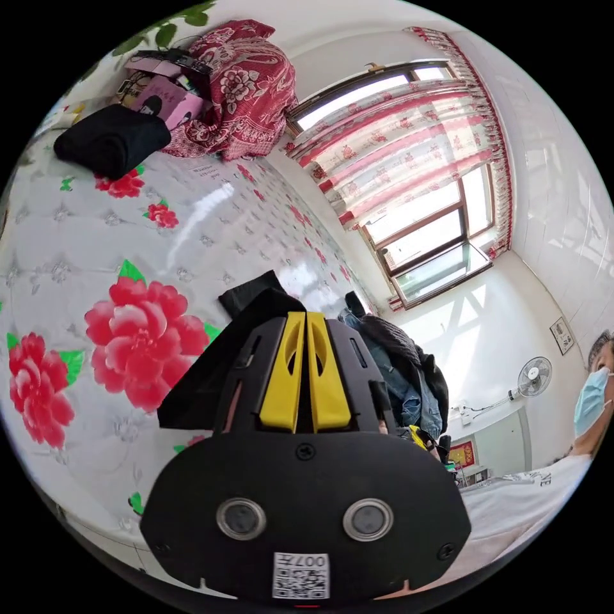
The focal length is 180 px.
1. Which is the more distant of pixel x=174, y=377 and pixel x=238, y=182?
Comparing pixel x=238, y=182 and pixel x=174, y=377, the more distant object is pixel x=238, y=182.
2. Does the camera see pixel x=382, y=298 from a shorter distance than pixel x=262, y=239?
nope
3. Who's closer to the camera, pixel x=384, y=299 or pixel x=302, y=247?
Looking at pixel x=384, y=299 and pixel x=302, y=247, what sits nearer the lens is pixel x=302, y=247.
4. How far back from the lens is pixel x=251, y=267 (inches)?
From the lens, pixel x=251, y=267 is about 20.3 in away.
